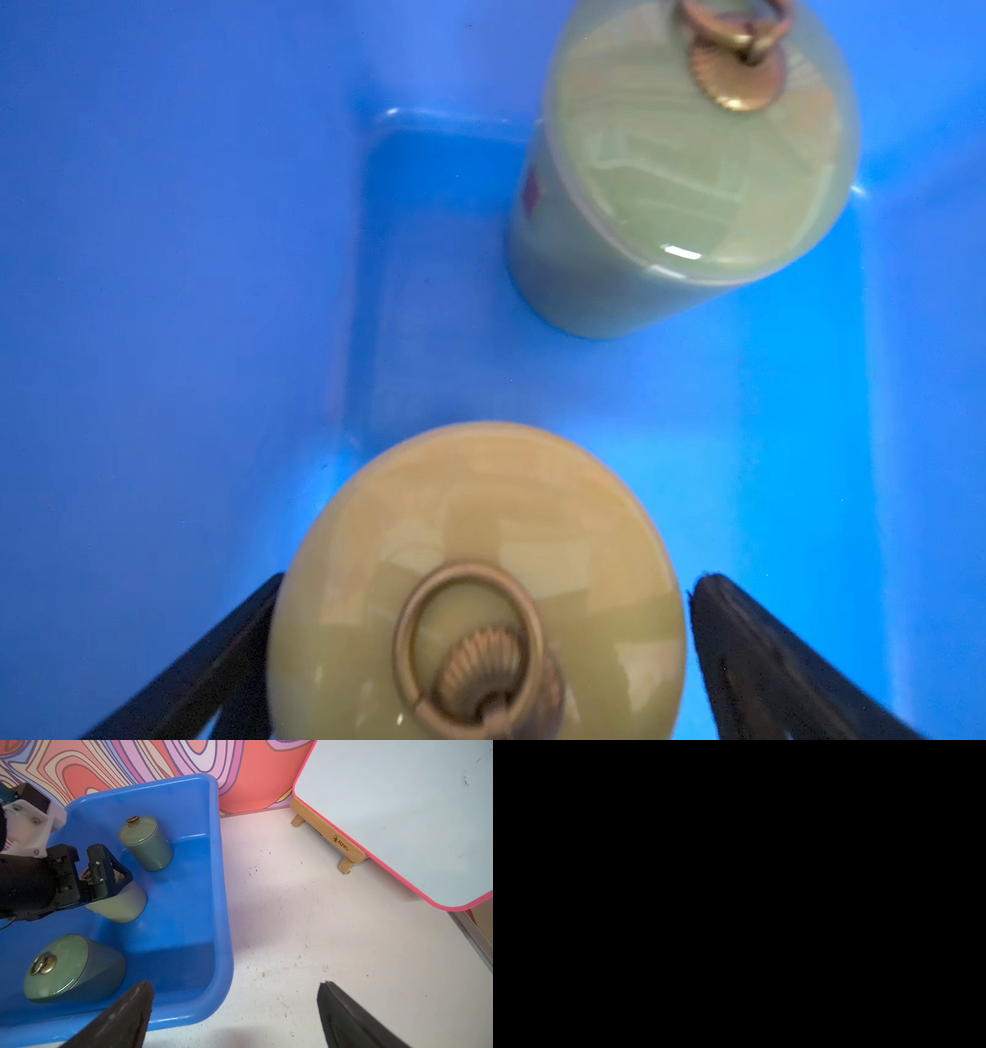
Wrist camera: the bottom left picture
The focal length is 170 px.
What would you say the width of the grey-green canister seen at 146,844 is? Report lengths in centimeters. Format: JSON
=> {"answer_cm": 7.7}
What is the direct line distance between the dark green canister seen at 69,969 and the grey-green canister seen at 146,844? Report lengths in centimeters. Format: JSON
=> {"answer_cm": 22.6}
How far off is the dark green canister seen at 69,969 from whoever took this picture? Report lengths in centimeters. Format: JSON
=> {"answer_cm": 21.7}
